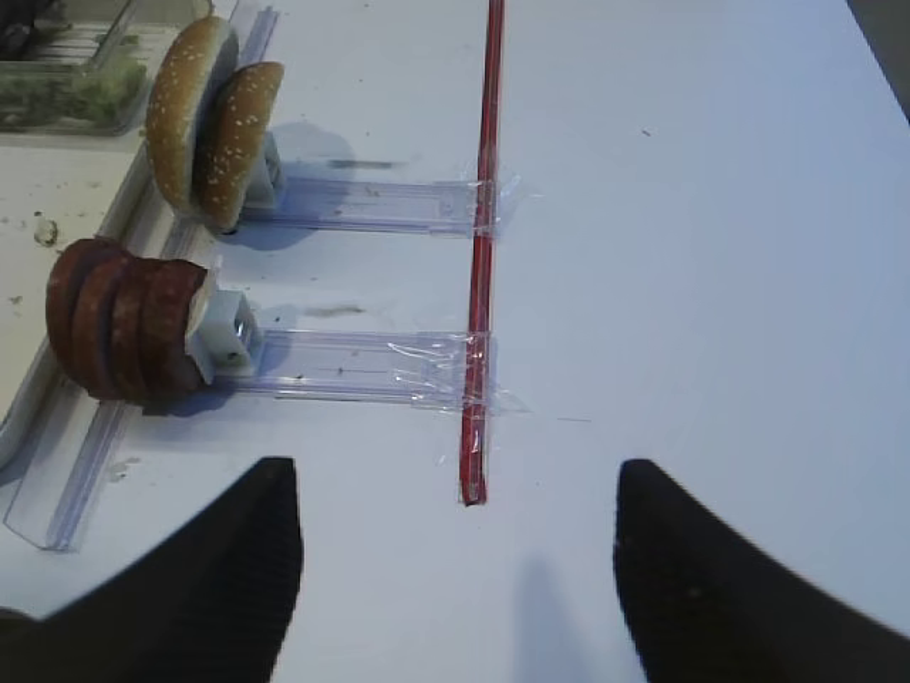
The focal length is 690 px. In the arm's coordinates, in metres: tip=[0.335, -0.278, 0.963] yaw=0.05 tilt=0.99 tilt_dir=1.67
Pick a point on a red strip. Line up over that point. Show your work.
Red strip: pixel (481, 285)
Where the gripper would land: (489, 673)
Offset right in the picture ≈ 0.001 m
Offset up in the picture ≈ 0.184 m
Picture right, in the arm's axes = (cos(yaw), sin(yaw)) = (cos(0.05), sin(0.05)) = (0.999, 0.050)
Picture up, in the arm's axes = (-sin(yaw), cos(yaw)) = (-0.050, 0.999)
Move = offset right · picture right + offset up · picture up = 0.001 · (0.999, 0.050) + 0.184 · (-0.050, 0.999) = (-0.008, 0.184) m
Goal = tip + move = (0.335, -0.278) + (-0.008, 0.184) = (0.327, -0.094) m
Distance to move = √((-0.008)² + 0.184²) = 0.184 m
Lined up before moving (within 0.02 m)? 0.184 ≥ 0.02, so no
